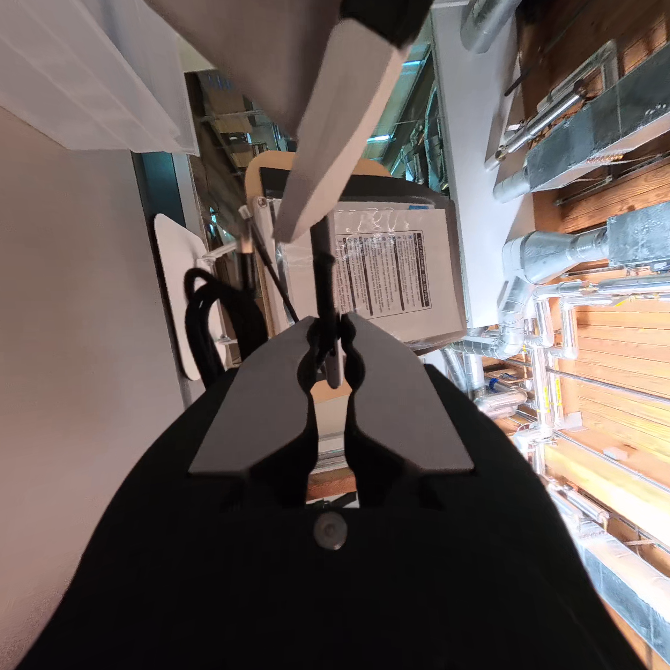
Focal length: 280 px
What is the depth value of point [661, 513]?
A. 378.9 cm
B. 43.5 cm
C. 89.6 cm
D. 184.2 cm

D

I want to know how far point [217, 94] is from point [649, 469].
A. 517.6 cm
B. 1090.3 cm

A

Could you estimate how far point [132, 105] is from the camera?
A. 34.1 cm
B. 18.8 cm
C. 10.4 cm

B

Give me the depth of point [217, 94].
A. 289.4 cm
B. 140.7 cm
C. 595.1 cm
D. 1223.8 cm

A

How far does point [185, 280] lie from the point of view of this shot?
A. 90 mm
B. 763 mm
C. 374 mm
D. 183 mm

C

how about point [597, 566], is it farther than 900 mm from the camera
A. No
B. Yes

B

